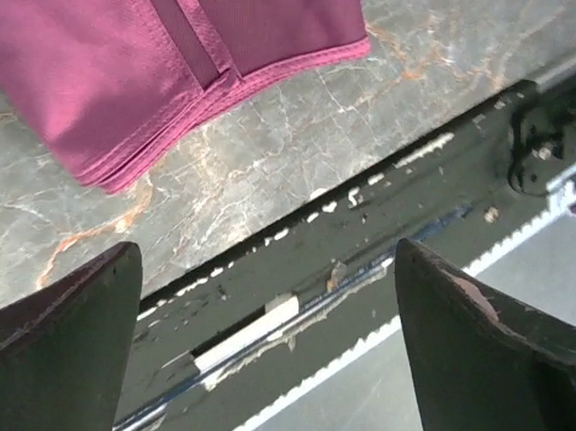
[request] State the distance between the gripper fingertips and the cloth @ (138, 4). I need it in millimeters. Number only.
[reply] 125
